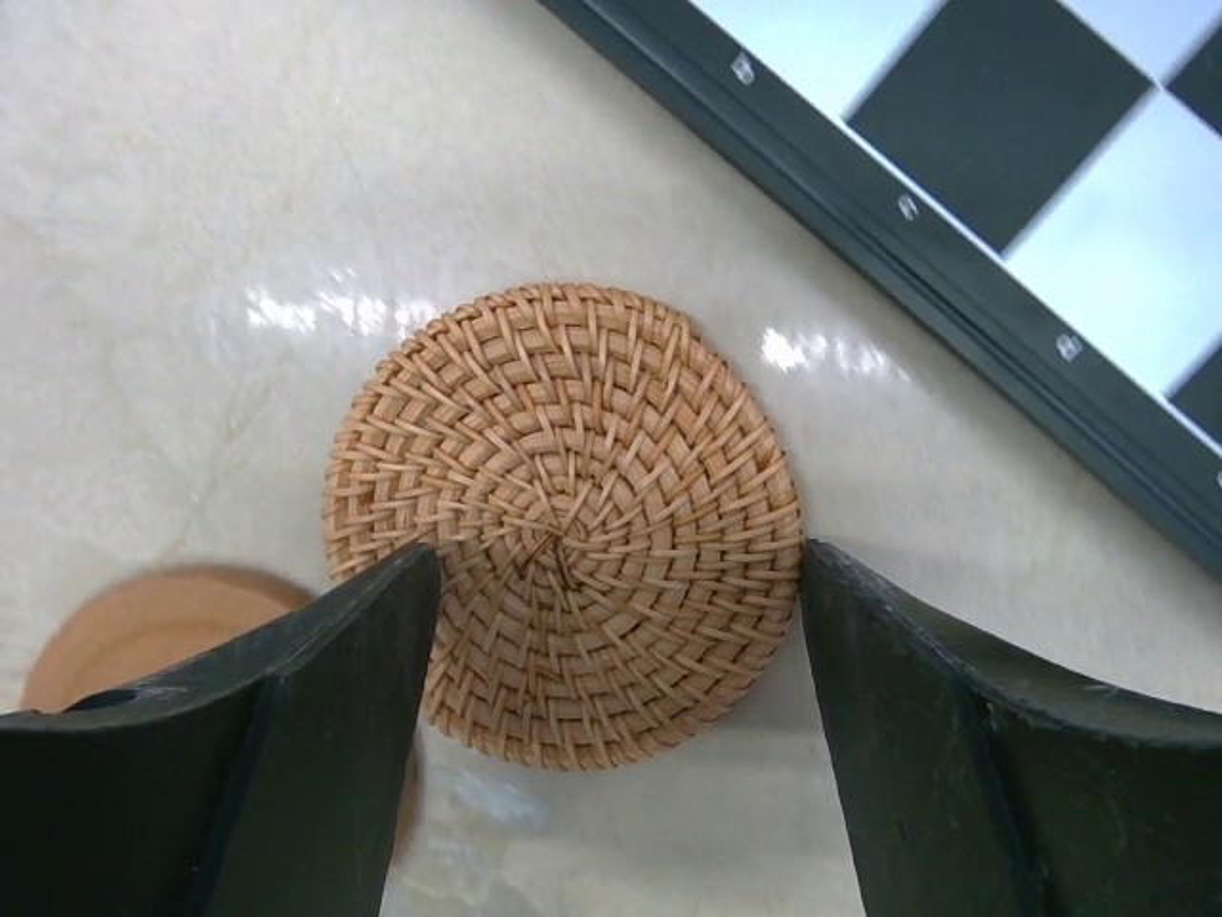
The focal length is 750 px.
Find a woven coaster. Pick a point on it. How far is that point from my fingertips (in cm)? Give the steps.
Where the fingertips would meet: at (619, 560), depth ≈ 14.9 cm
Woven coaster: at (583, 459), depth ≈ 15.1 cm
Ahead = object depth - fingertip depth = 15.1 - 14.9 = 0.2 cm
Right of the fingertips ≈ -0.7 cm
Down from the fingertips ≈ -2.0 cm
Total distance = sqrt(ahead^2 + right^2 + down^2) = sqrt(0.2^2 + (-0.7)^2 + (-2.0)^2) = 2.1 cm
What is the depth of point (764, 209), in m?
0.15
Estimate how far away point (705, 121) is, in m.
0.13
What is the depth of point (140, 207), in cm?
15.7
